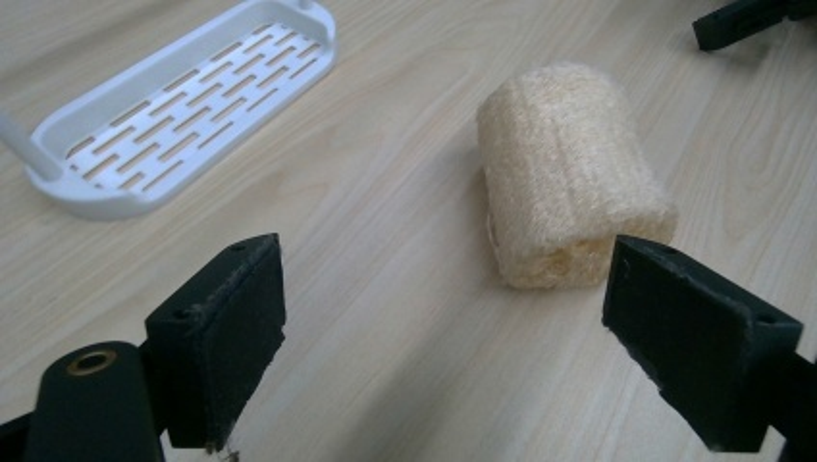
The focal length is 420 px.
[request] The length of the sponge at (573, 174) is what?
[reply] 86 millimetres.
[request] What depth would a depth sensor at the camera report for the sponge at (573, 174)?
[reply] 137 millimetres.
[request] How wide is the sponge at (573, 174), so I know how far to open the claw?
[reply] 59 millimetres.
